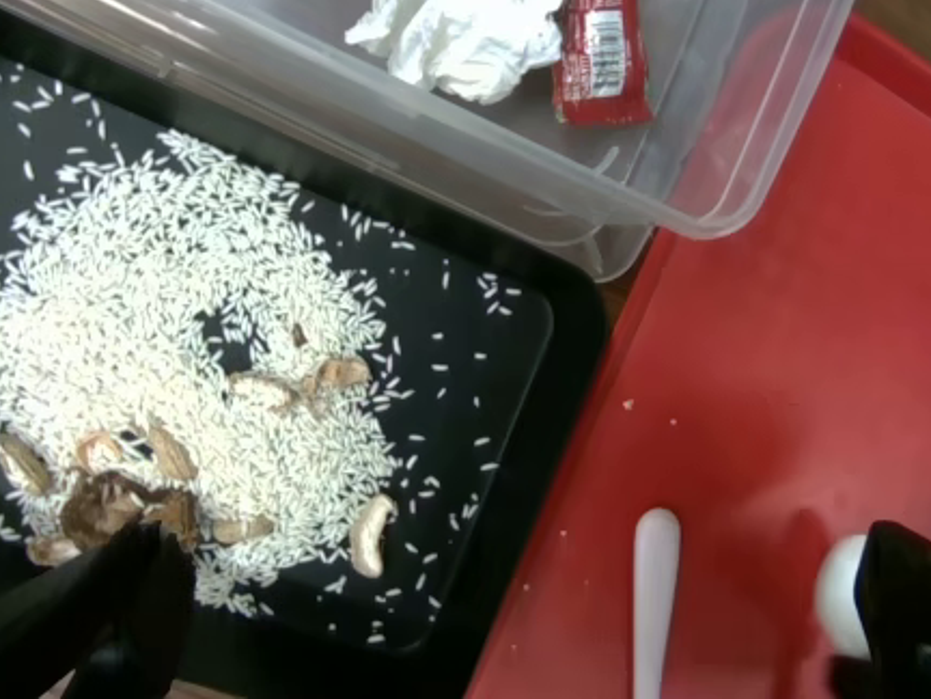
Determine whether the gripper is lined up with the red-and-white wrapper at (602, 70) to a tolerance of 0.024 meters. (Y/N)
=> N
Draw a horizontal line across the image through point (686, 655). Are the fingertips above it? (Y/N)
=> Y
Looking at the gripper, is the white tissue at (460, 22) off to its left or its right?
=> left
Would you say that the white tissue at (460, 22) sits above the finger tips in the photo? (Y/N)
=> Y
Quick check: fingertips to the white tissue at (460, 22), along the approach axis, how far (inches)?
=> about 8.3 inches
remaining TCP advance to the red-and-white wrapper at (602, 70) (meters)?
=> about 0.224 meters
